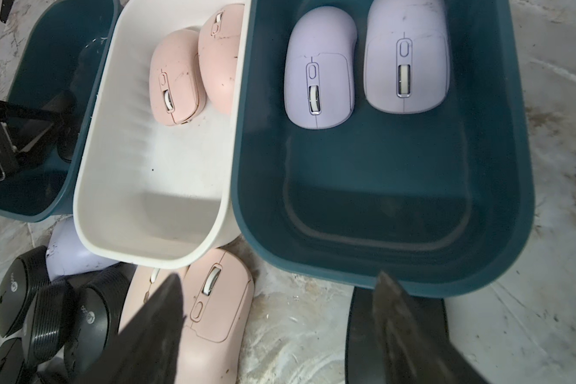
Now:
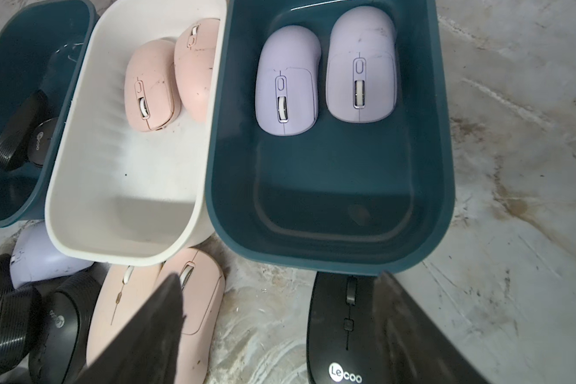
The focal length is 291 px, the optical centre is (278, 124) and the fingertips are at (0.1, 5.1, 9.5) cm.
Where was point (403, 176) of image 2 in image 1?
[457, 175]
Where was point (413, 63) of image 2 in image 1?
[470, 42]
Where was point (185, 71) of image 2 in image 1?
[209, 61]
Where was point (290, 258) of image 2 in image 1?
[323, 270]
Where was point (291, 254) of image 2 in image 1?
[324, 263]
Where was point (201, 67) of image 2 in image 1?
[226, 56]
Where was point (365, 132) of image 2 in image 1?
[411, 124]
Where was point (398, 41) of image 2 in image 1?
[450, 17]
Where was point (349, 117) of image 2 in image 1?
[392, 107]
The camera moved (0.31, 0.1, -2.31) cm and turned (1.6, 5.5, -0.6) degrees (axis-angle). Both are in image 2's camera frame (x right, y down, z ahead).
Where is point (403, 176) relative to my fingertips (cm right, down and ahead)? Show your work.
Same point in image 1: (457, 175)
Lens distortion: small
Corrected for the turn = (457, 175) rotated by (-1.6, -5.5, 0.6) degrees = (421, 182)
Shift in x = 421 − 403 = 18 px
Pixels from centre = 421 − 278 = 143 px
Depth = (focal length × move right − pixels from centre × move ahead) / shift = (291 × 0.31 − 143 × (-2.31)) / 18 = (90.21 − (-330.33)) / 18 = 420.54 / 18 = 23.4 cm
Right of the camera ≈ 10.0 cm
Down from the camera ≈ 3.9 cm
Offset = (right, down, depth) − fingertips = (10.0, 3.9, 23.4) − (0.1, 5.1, 9.5) = (9.9, -1.2, 13.9) cm
Would the fingertips close on that exact spot? no
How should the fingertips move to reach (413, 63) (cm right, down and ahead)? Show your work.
Same point in image 1: (470, 42)
Lens distortion: small
Corrected for the turn = (470, 42) rotated by (-1.6, -5.5, 0.6) degrees = (432, 57)
Shift in x = 432 − 413 = 19 px
Pixels from centre = 432 − 278 = 154 px
Depth = (focal length × move right − pixels from centre × move ahead) / shift = (291 × 0.31 − 154 × (-2.31)) / 19 = (90.21 − (-355.74)) / 19 = 445.95 / 19 = 23.5 cm
Right of the camera ≈ 10.9 cm
Down from the camera ≈ -4.6 cm
Offset = (right, down, depth) − fingertips = (10.9, -4.6, 23.5) − (0.1, 5.1, 9.5) = (10.8, -9.7, 14.0) cm
Would the fingertips close on that exact spot? no
